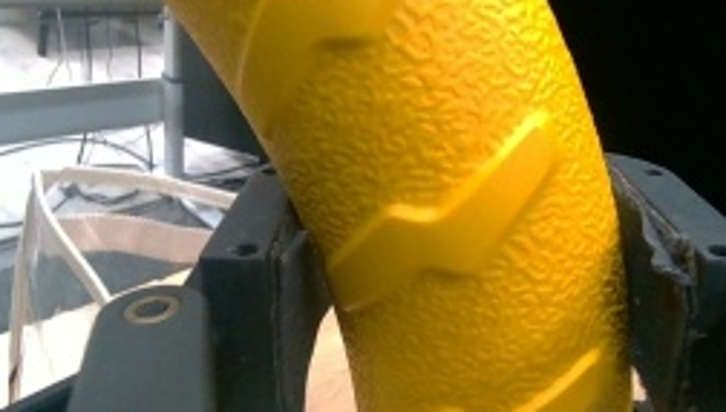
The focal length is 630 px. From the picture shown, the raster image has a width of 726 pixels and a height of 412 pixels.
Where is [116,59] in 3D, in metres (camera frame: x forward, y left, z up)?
(2.189, 0.823, 0.495)

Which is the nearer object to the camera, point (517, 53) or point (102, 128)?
point (517, 53)

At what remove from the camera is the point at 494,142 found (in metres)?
0.076

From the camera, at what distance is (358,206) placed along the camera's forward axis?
80 millimetres

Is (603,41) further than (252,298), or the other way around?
(603,41)

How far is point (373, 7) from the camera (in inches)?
2.84

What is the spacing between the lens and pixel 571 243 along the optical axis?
8.2cm

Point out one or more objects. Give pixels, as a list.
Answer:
- ring (442,200)

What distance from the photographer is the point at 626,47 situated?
1.138 m

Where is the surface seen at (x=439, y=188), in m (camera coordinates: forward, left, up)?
(0.076, -0.009, 0.002)

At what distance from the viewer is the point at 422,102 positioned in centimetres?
7.5

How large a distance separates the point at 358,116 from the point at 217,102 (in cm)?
215.5

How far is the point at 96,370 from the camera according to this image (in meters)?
0.067

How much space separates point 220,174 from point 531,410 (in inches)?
91.58

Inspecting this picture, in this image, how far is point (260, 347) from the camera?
3.19 inches

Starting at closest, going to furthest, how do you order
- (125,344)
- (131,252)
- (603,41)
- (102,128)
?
1. (125,344)
2. (131,252)
3. (603,41)
4. (102,128)

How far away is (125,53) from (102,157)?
1.309 feet
